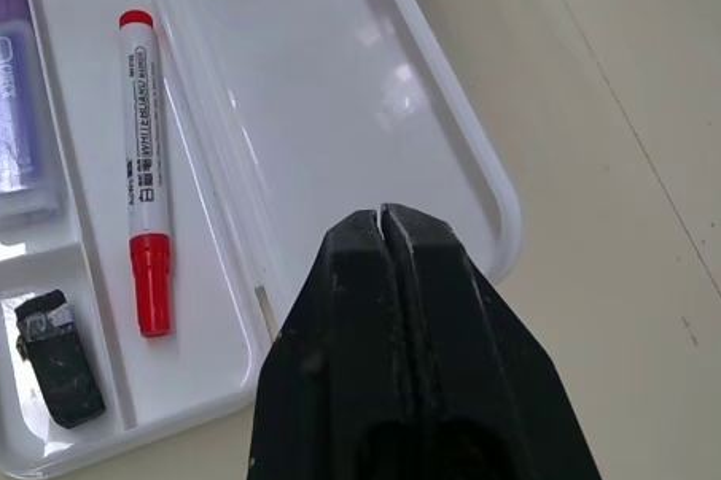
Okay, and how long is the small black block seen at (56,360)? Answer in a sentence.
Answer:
Measured along its longest side, the small black block seen at (56,360) is about 1.6 inches.
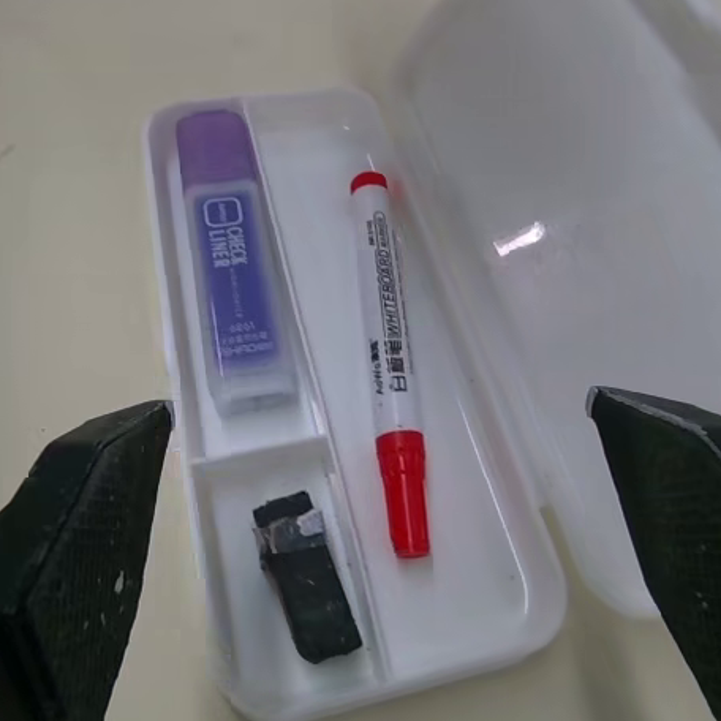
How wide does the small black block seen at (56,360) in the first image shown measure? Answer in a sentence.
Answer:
The physical width of the small black block seen at (56,360) in the first image shown comes out to 0.6 inches.
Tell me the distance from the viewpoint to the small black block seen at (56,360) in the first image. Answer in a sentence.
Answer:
The camera sees the small black block seen at (56,360) in the first image at a depth of 7.3 inches.
